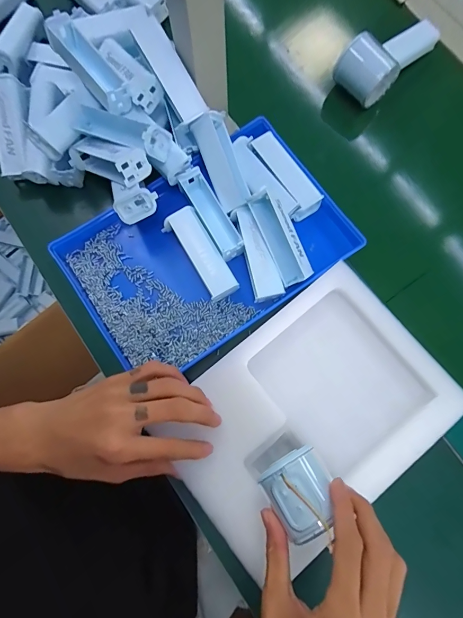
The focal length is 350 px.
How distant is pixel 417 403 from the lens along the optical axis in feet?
1.105

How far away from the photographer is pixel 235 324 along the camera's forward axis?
378 millimetres

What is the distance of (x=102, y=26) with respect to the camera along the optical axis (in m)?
0.405

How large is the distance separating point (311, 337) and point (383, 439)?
119mm

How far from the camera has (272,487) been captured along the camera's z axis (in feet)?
0.935

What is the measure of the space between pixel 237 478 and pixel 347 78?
1.501 feet

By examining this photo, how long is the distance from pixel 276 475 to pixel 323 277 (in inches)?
7.53

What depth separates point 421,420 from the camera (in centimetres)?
33.1

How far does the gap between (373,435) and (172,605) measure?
0.253 m

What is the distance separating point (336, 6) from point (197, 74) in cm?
75.9

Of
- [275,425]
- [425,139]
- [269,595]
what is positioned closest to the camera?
[269,595]

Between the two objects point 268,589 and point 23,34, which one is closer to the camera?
point 268,589

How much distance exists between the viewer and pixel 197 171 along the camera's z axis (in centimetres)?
38.2

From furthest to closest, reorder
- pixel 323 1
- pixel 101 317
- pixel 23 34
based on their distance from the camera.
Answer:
pixel 323 1 > pixel 23 34 > pixel 101 317

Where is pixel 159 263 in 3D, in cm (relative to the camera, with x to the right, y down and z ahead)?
(-7.9, -5.0, 39.5)

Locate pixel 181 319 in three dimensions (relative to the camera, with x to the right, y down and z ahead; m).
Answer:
(-0.053, 0.012, 0.381)

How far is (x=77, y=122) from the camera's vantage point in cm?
37.4

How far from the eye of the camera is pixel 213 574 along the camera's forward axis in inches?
17.85

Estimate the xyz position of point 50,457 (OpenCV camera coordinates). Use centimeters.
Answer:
(-14.8, 12.2, 29.7)

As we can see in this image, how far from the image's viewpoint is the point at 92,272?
15.43 inches

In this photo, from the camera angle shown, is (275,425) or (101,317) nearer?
(275,425)

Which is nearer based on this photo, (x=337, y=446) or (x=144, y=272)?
(x=337, y=446)

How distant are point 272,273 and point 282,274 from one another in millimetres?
10
